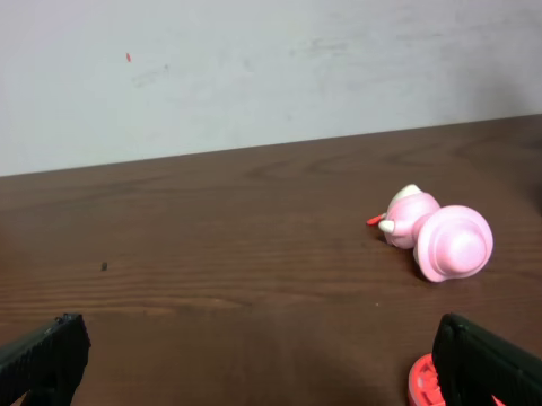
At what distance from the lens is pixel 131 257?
0.401 metres

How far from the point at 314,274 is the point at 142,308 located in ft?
0.537

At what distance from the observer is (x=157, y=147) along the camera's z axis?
618mm

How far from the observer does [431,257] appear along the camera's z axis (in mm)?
306

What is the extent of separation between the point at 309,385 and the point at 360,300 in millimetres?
89

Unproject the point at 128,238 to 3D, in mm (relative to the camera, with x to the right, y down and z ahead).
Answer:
(-173, 43, 434)

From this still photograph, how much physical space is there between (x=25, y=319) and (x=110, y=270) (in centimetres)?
8.9

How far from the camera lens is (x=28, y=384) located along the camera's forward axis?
7.0cm

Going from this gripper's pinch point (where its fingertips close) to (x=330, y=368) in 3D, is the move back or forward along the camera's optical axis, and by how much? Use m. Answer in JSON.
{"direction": "forward", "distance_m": 0.171}

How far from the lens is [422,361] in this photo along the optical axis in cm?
24.1

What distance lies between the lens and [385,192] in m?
0.455

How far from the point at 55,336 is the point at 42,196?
0.573 m

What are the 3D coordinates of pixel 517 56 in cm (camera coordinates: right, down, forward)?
(35.8, -21.3, 54.6)

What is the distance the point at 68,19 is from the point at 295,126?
37.0 centimetres

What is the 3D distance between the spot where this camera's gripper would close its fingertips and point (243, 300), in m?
0.244

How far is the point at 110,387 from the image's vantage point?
0.885ft

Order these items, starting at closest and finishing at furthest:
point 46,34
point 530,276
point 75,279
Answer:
point 530,276 → point 75,279 → point 46,34

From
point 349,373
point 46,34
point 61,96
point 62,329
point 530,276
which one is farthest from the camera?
point 61,96

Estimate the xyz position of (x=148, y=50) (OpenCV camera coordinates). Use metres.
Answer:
(-0.182, -0.227, 0.533)

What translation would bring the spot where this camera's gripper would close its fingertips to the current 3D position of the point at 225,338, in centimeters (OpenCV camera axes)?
(-3.2, 7.7, 20.2)

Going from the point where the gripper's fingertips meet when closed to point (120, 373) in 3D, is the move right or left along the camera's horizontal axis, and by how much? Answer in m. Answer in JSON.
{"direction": "left", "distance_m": 0.113}

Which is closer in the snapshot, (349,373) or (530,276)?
(349,373)

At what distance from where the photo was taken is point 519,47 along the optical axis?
1.769ft

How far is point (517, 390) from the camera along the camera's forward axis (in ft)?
0.221

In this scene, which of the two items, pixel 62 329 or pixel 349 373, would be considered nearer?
pixel 62 329

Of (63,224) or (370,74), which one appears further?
(370,74)

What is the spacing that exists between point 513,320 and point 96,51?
0.600 metres
